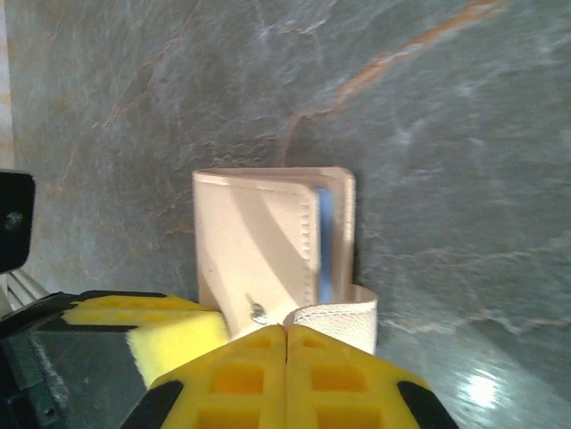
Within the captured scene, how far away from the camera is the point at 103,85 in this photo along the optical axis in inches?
10.17

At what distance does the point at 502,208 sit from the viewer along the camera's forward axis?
0.093m

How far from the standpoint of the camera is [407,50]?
107mm

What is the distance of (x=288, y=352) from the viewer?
0.075 meters

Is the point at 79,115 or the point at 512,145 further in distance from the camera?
the point at 79,115

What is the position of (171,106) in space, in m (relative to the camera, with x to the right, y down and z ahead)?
(-0.067, -0.060, 0.198)

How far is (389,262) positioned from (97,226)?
0.833ft

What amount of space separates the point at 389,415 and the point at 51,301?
0.511 ft

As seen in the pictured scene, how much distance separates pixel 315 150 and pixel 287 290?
5.3 centimetres

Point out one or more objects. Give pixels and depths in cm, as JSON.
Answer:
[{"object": "blue credit card", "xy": [326, 242], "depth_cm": 11.6}, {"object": "card holder", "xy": [254, 236], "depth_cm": 12.6}]

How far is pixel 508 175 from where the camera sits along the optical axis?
9.2 centimetres

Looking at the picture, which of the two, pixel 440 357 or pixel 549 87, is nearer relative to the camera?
pixel 549 87

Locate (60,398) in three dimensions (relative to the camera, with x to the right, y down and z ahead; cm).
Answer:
(-8.1, 6.6, 12.3)

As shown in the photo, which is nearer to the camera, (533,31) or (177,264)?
(533,31)

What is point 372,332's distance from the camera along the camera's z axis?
11.4 centimetres

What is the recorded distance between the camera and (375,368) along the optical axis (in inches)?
2.68

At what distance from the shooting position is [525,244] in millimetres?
90

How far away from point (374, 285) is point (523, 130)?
0.210ft
